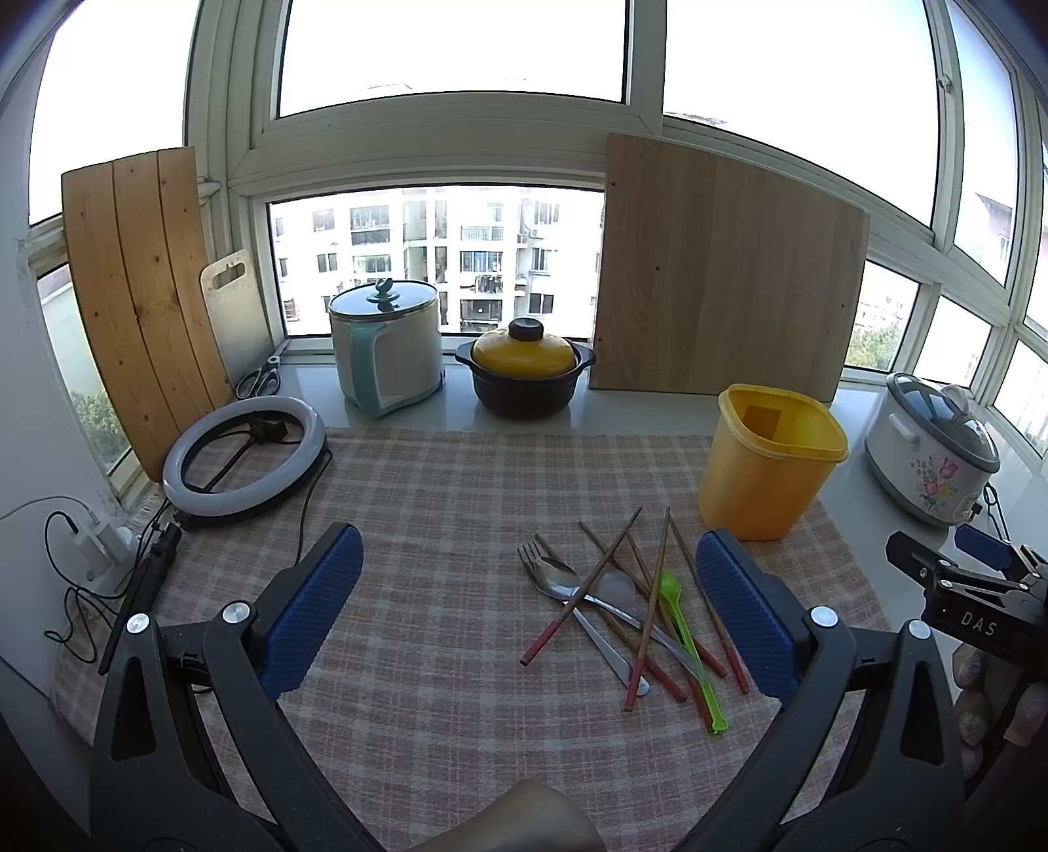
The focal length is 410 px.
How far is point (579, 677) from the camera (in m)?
0.276
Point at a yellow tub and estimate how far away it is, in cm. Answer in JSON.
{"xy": [769, 486], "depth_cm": 33.7}
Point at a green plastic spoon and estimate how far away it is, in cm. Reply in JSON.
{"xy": [667, 584], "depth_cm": 33.8}
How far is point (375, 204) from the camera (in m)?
0.591
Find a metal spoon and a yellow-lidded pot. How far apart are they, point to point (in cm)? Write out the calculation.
Metal spoon: pixel (555, 580), depth ≈ 33.3 cm
Yellow-lidded pot: pixel (522, 350), depth ≈ 53.7 cm
Gap across the image ≈ 23.5 cm
Depth gap = 53.7 - 33.3 = 20.4 cm
Straight-line distance = √(gap across the image² + depth gap²) = √(23.5² + 20.4²) = 31.1 cm
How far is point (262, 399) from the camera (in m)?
0.527
